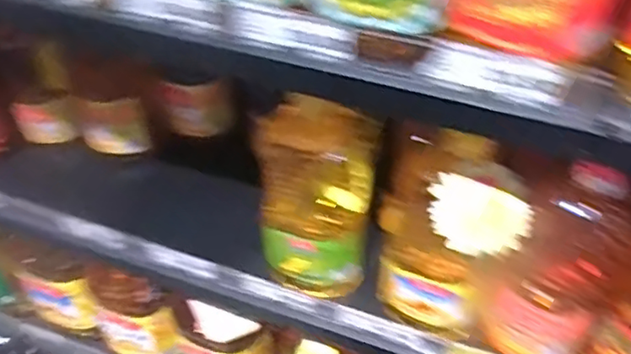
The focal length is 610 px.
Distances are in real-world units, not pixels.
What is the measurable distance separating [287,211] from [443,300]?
0.198m

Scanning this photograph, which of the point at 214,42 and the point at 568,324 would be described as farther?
the point at 568,324

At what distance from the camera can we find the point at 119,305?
0.960 m

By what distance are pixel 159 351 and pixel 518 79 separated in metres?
0.794

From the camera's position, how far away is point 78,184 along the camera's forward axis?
93.7 centimetres

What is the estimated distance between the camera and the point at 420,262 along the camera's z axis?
667 mm

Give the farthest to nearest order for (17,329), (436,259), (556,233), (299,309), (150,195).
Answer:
(17,329), (150,195), (299,309), (436,259), (556,233)

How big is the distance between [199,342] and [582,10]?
0.697m

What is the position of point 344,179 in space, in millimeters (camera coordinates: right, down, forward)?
(30, 2, 634)

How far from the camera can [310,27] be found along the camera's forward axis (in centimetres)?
44.8

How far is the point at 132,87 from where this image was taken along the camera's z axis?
0.903 meters

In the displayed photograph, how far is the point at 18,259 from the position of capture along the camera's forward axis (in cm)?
100.4

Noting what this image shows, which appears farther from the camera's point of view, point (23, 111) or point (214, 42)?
point (23, 111)

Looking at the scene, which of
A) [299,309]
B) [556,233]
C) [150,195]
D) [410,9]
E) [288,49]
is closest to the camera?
[410,9]

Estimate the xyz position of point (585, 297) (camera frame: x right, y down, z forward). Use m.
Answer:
(0.264, 0.118, 0.600)

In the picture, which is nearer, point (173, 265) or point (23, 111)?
point (173, 265)

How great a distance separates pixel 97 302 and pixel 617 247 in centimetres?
76.1

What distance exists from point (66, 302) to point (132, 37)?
0.469 m

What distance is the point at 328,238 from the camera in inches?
26.93

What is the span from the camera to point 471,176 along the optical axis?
568 millimetres

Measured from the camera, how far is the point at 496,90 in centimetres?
43.6

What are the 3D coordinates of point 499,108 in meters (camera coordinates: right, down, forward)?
(0.135, -0.050, 0.447)

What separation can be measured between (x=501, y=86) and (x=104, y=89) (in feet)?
2.106
